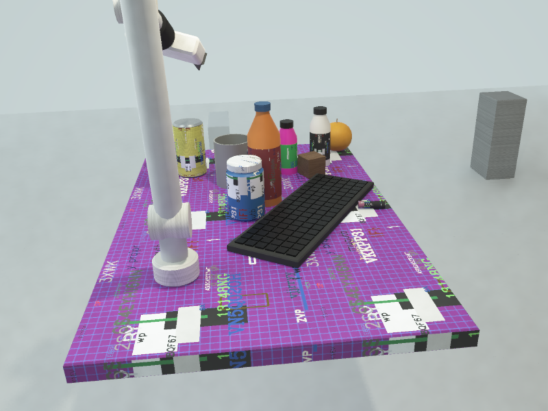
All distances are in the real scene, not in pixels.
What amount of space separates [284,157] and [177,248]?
0.465 meters

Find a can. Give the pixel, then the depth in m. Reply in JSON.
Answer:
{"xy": [190, 147], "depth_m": 1.148}

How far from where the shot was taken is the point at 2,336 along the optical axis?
6.856ft

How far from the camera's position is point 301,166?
116.5cm

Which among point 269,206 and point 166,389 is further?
point 166,389

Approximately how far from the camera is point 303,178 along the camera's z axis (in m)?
1.157

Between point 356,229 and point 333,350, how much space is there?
0.311 meters

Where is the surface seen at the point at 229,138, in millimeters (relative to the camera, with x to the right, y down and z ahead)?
(-96, -146, 1145)

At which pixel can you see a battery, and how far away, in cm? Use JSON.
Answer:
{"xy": [371, 204], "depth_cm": 99.4}

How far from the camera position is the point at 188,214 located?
752 millimetres

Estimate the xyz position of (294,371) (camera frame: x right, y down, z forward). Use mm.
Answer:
(73, 584, 1855)

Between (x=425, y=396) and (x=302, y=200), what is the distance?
1.060 meters

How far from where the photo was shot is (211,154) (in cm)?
132.9

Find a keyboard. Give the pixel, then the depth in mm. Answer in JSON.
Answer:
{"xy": [301, 220], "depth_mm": 925}

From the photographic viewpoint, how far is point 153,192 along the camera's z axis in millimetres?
724

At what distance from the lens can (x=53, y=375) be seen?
1.876m

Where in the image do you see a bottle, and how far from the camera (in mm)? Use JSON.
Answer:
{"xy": [288, 147], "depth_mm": 1154}

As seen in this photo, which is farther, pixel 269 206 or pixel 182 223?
pixel 269 206

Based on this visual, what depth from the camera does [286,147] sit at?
1.154m

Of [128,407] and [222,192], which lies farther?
[128,407]

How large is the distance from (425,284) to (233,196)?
1.216ft
